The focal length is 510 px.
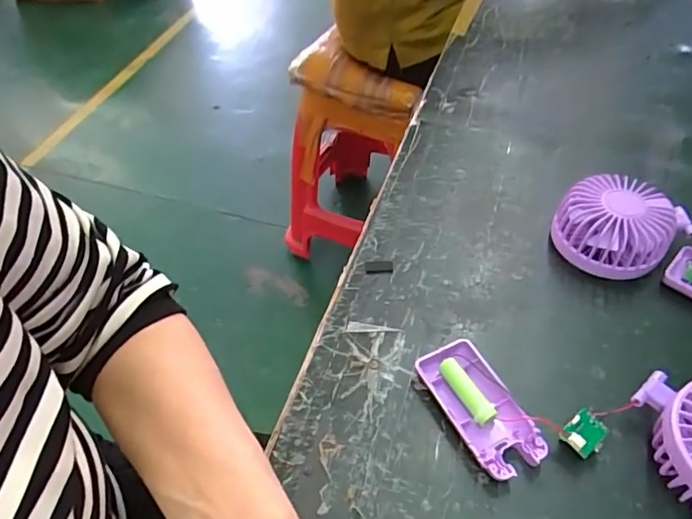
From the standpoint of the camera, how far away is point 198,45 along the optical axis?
229.2 cm

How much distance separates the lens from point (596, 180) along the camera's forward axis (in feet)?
1.376

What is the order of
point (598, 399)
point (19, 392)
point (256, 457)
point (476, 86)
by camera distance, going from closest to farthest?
point (19, 392), point (256, 457), point (598, 399), point (476, 86)

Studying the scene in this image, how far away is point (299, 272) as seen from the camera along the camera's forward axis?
4.631 ft

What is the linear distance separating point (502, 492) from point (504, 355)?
0.098 metres

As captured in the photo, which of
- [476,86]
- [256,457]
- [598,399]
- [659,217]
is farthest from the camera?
[476,86]

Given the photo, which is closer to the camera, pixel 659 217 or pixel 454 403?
pixel 454 403

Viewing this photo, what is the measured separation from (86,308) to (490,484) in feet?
0.843

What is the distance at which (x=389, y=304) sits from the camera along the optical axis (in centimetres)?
39.8

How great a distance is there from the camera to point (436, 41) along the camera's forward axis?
0.938 m

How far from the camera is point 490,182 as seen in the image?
0.492 metres

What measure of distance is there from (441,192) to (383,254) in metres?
0.098

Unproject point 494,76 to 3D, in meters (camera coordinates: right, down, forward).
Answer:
(0.173, -0.210, 0.611)

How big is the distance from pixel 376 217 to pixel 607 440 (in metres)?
0.251

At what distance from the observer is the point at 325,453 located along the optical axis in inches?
12.50

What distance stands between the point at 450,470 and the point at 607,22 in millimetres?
648

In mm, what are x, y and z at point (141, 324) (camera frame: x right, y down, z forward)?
(-122, 40, 310)

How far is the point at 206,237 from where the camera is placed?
60.12 inches

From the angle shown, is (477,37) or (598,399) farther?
(477,37)

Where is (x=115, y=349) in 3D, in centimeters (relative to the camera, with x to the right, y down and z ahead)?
(-13.3, 5.3, 29.9)

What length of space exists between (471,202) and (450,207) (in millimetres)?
22

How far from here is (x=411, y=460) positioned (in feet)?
1.033

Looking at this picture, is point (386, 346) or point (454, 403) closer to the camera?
point (454, 403)
